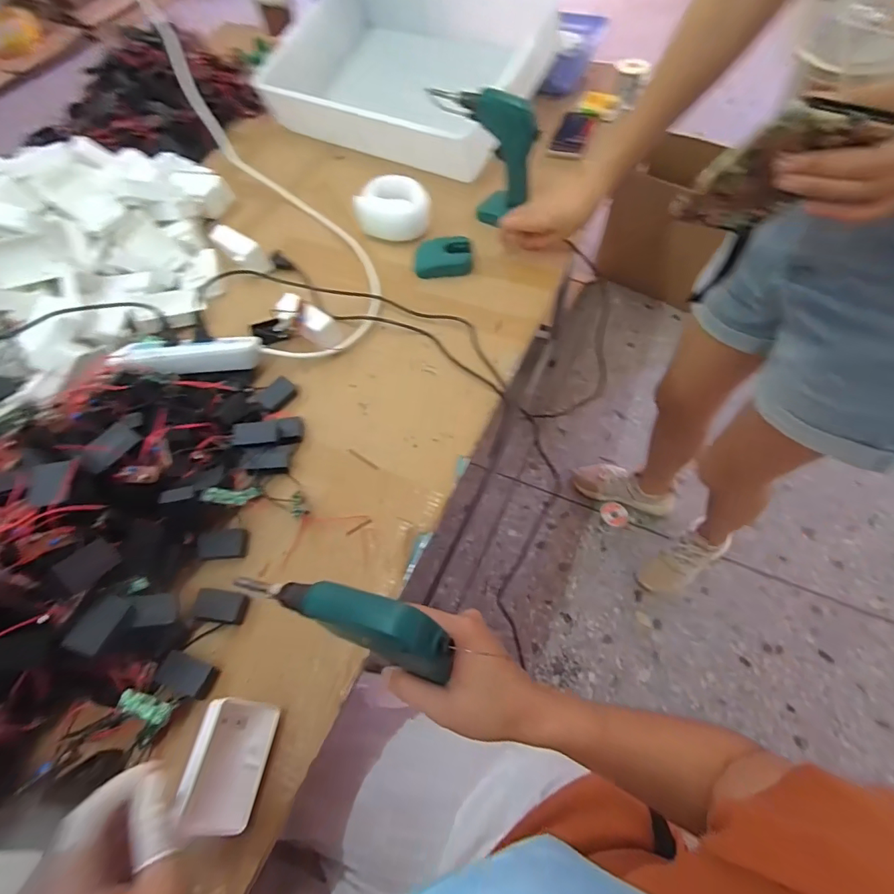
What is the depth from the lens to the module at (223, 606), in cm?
47.3
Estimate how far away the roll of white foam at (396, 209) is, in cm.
75.5
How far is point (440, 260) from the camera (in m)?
0.70
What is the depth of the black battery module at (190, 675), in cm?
44.4
